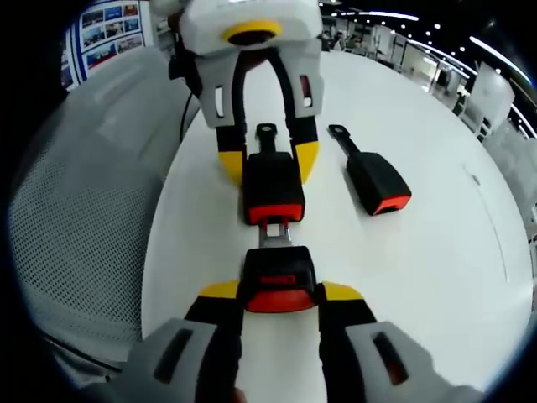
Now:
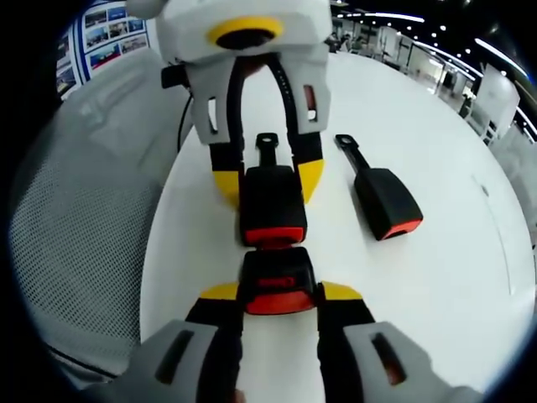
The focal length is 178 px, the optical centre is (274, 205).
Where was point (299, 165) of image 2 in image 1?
[297, 146]
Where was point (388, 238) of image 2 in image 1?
[380, 213]
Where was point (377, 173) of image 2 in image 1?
[367, 156]
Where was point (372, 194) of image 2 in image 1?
[363, 173]
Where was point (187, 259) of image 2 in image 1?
[192, 236]
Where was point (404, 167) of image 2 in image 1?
[394, 154]
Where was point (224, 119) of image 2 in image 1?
[229, 105]
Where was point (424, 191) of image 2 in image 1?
[413, 175]
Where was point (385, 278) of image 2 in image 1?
[380, 250]
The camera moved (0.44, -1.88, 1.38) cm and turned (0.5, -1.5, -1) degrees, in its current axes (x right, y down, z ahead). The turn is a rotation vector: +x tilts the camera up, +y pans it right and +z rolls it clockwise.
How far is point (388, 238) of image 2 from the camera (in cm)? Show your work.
Same point in image 1: (380, 213)
Lens distortion: too large to triangulate
Depth by eye ≈ 14.4 cm
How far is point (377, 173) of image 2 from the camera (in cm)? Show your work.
Same point in image 1: (367, 156)
Lens distortion: too large to triangulate
Depth by eye ≈ 15.7 cm
